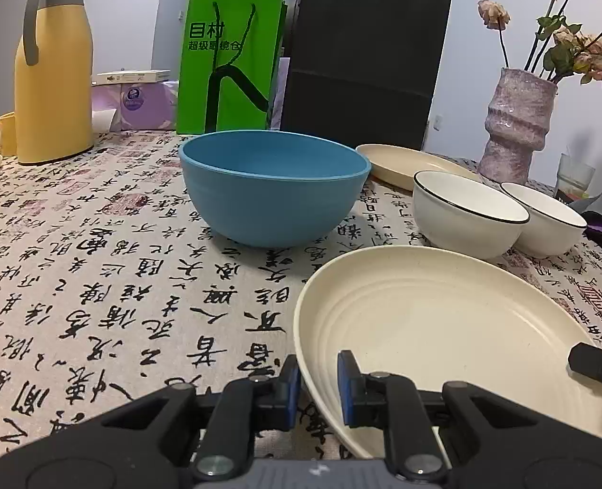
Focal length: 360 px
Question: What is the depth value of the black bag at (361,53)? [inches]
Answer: Roughly 22.2 in.

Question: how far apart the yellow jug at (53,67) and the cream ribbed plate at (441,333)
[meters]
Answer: Roughly 0.606 m.

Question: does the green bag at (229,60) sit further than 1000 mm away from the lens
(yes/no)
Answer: No.

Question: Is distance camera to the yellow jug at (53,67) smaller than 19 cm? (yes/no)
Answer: No.

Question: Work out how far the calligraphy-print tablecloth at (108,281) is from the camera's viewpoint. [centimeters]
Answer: Roughly 22.6 cm.

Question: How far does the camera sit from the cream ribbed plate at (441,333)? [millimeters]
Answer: Roughly 212 mm.

